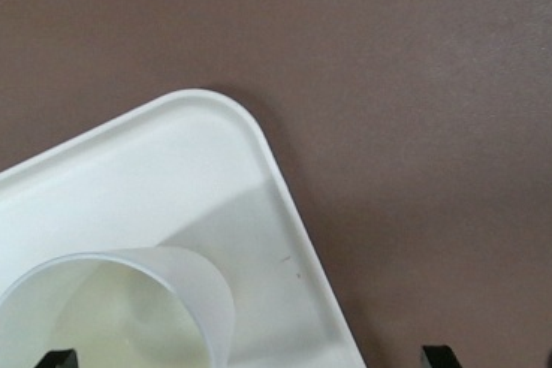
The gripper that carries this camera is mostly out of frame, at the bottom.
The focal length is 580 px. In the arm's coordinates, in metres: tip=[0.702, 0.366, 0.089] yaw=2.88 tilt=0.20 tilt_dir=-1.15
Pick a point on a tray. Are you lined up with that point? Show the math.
Tray: pixel (180, 172)
Where the gripper would land: (287, 290)
Error right in the picture ≈ -0.046 m
Error up in the picture ≈ 0.052 m
Picture right, in the arm's axes = (cos(yaw), sin(yaw)) = (cos(2.88), sin(2.88)) = (-0.966, 0.259)
Picture up, in the arm's axes = (-sin(yaw), cos(yaw)) = (-0.259, -0.966)
Move = error right × picture right + error up × picture up = -0.046 × (-0.966, 0.259) + 0.052 × (-0.259, -0.966) = (0.031, -0.062) m
Goal = tip + move = (0.702, 0.366) + (0.031, -0.062) = (0.733, 0.304) m
Length of the move = √(0.031² + (-0.062)²) = 0.069 m
Lined up (within 0.02 m)? 0.069 ≥ 0.02, so no
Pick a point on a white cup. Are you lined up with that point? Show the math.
White cup: pixel (145, 314)
Where the gripper would land: (287, 290)
Error right in the picture ≈ -0.063 m
Error up in the picture ≈ -0.011 m
Picture right, in the arm's axes = (cos(yaw), sin(yaw)) = (cos(2.88), sin(2.88)) = (-0.966, 0.259)
Picture up, in the arm's axes = (-sin(yaw), cos(yaw)) = (-0.259, -0.966)
Move = error right × picture right + error up × picture up = -0.063 × (-0.966, 0.259) + (-0.011) × (-0.259, -0.966) = (0.064, -0.006) m
Goal = tip + move = (0.702, 0.366) + (0.064, -0.006) = (0.766, 0.360) m
Length of the move = √(0.064² + (-0.006)²) = 0.064 m
Lined up (within 0.02 m)? 0.064 ≥ 0.02, so no
